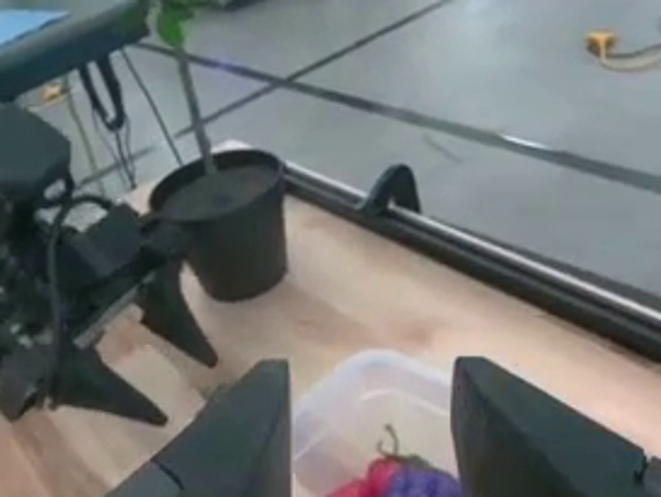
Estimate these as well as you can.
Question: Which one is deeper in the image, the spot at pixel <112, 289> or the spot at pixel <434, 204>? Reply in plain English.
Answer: Given the spot at pixel <434, 204> and the spot at pixel <112, 289>, the farther one from the lens is the spot at pixel <434, 204>.

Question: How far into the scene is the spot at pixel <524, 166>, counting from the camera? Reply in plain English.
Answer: From the viewpoint of this photo, the spot at pixel <524, 166> is 8.4 ft away.

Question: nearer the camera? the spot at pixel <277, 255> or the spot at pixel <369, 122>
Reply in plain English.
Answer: The spot at pixel <277, 255> and the spot at pixel <369, 122> differ in depth, and the closer of them is the spot at pixel <277, 255>.

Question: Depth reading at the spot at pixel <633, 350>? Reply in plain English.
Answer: The spot at pixel <633, 350> appears at a camera distance of 1.8 ft.

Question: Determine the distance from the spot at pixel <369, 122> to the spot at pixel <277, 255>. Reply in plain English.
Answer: A string stretched from the spot at pixel <369, 122> to the spot at pixel <277, 255> would measure 8.1 ft.

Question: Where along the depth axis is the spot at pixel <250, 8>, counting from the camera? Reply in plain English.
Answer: The camera sees the spot at pixel <250, 8> at a depth of 16.0 ft.

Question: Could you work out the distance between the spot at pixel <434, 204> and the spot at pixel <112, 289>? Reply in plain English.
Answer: The distance of the spot at pixel <434, 204> from the spot at pixel <112, 289> is about 6.6 ft.

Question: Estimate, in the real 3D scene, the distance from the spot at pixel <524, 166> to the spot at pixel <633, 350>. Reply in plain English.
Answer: The spot at pixel <633, 350> lies at a distance from the spot at pixel <524, 166> of about 6.9 ft.

